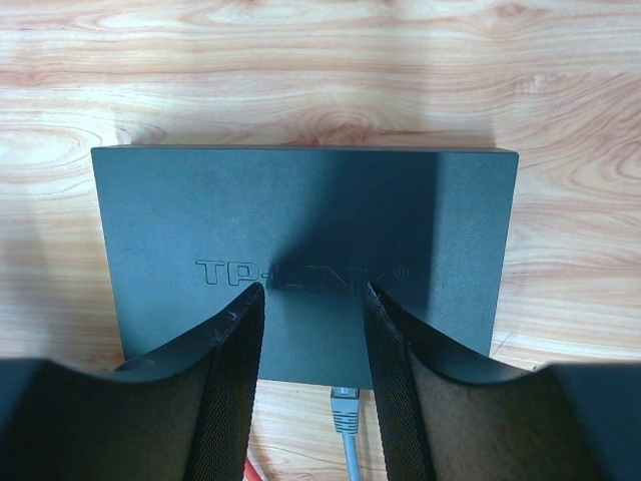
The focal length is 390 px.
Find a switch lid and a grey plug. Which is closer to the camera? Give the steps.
Switch lid: pixel (301, 210), depth ≈ 14.5 cm
Grey plug: pixel (346, 409), depth ≈ 17.7 cm
Comparison: 14.5 < 17.7
Closer: switch lid
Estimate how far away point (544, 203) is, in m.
0.155
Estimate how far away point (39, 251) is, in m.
0.198
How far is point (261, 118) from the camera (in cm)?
16.2
